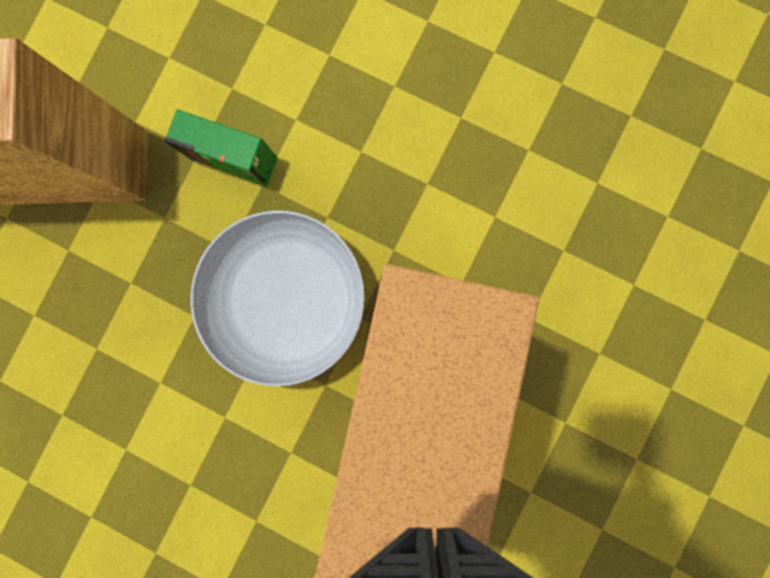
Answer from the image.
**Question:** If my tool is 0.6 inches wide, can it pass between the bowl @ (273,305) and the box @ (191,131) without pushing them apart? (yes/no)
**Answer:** yes

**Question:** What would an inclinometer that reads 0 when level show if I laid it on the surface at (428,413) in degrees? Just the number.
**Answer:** 0

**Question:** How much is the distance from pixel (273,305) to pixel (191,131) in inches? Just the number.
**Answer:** 4.9

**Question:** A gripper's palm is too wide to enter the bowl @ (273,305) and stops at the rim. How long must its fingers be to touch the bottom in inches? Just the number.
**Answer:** 1.2

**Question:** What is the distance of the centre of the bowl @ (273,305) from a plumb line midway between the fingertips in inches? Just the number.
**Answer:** 4.4

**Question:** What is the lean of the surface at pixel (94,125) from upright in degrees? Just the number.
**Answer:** 0

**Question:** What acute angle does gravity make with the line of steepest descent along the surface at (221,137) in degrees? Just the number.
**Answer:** 90

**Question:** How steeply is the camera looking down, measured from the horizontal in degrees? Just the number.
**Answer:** 86

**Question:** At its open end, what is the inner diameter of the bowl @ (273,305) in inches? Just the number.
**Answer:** 4.2

